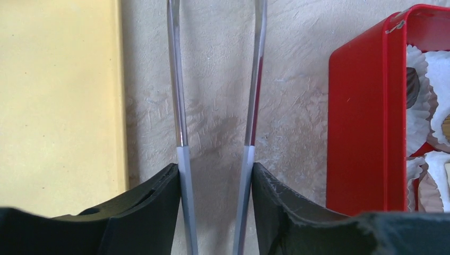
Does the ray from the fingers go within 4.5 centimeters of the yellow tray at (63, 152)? no
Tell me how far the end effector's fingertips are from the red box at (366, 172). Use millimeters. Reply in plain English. Distance from the claw tips to the red box at (366, 172) is estimated at 90 millimeters.
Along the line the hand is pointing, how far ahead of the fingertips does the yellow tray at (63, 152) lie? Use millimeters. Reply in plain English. In the gripper's forward direction, the gap from the tips to the yellow tray at (63, 152) measures 7 millimeters.
